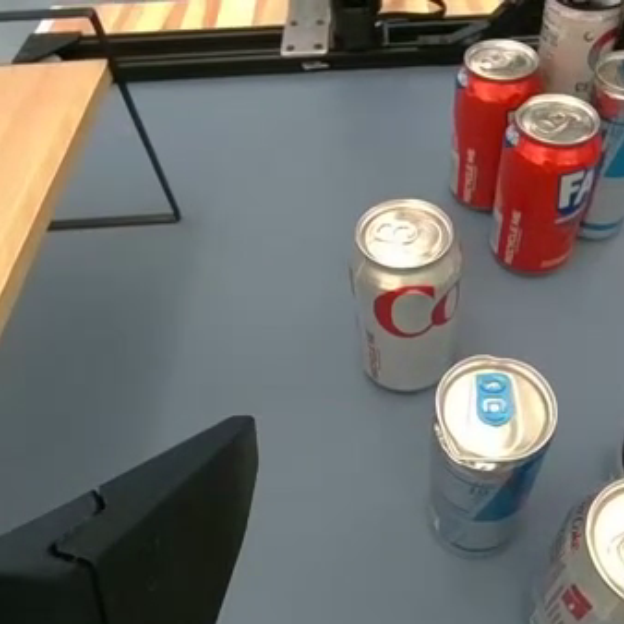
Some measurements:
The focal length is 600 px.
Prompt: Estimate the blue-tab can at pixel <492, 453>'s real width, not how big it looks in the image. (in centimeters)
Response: 4.8 cm

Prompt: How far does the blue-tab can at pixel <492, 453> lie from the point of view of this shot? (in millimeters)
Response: 250 mm

